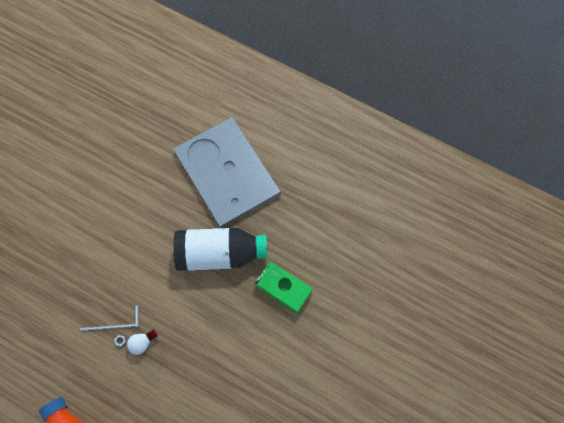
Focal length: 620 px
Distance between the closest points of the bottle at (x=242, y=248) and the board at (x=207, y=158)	1 cm
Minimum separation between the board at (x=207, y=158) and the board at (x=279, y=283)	8 cm
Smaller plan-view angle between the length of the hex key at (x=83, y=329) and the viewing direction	86 degrees
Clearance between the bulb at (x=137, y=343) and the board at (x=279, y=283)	14 cm
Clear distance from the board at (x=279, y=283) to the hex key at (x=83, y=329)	15 cm
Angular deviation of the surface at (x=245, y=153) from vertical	90 degrees
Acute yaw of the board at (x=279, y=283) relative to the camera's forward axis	56 degrees
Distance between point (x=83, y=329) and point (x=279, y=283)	26 cm
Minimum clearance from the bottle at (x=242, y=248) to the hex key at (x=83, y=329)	7 cm
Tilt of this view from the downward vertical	18 degrees
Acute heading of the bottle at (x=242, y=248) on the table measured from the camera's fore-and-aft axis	87 degrees
